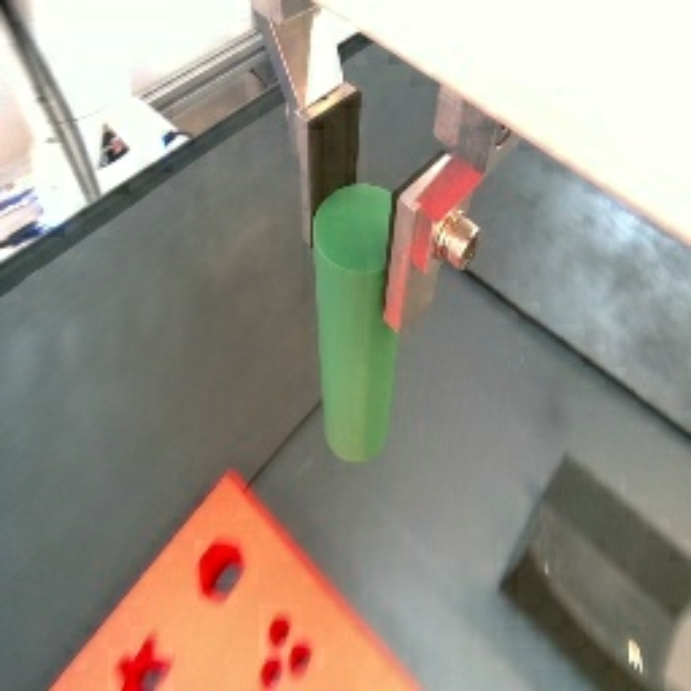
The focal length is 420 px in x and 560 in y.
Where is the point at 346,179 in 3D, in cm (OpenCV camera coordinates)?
(0.3, -4.6, 15.2)

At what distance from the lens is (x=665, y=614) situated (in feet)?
1.12

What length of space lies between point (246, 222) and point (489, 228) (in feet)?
0.97

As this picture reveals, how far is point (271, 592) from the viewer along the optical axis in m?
0.31

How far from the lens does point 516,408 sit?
442 mm

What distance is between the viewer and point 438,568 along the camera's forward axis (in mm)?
367

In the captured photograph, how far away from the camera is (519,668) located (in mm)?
331

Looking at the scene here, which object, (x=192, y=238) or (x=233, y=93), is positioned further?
(x=233, y=93)

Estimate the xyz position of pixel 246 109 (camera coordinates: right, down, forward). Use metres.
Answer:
(-0.088, -0.174, 0.408)

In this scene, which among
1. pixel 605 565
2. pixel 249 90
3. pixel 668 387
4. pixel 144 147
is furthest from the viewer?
pixel 249 90

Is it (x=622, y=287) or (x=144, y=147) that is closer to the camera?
(x=622, y=287)

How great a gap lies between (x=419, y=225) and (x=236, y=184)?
0.31m

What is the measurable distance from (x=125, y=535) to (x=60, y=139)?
0.31m

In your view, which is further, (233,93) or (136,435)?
(233,93)

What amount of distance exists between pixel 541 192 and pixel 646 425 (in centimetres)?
21.8

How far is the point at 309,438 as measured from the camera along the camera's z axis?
1.392 ft

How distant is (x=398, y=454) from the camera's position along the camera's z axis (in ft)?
1.37

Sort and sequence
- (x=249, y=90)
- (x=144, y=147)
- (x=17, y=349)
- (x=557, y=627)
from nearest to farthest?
(x=17, y=349) → (x=557, y=627) → (x=144, y=147) → (x=249, y=90)

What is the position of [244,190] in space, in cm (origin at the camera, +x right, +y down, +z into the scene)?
(-8.6, -11.0, 39.1)

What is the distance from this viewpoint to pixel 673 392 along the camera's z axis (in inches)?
16.73

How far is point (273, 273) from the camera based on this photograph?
16.03 inches

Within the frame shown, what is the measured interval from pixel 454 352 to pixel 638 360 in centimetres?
18.8

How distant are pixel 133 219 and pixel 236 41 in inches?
26.12
